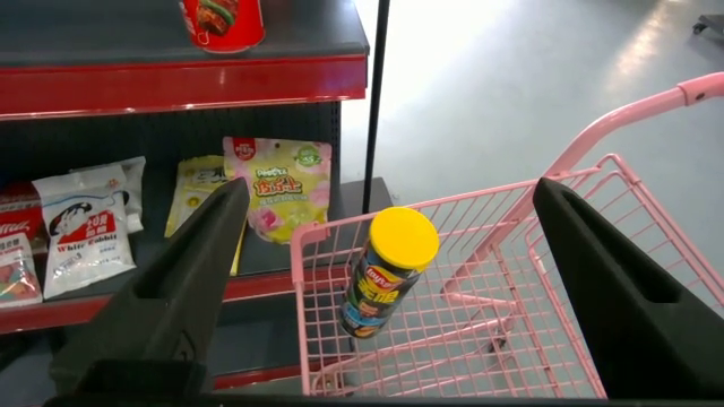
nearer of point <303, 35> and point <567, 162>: point <303, 35>
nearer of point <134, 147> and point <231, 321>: point <134, 147>
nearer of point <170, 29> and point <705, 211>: point <170, 29>
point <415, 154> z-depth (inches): 62.2
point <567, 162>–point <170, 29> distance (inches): 19.6
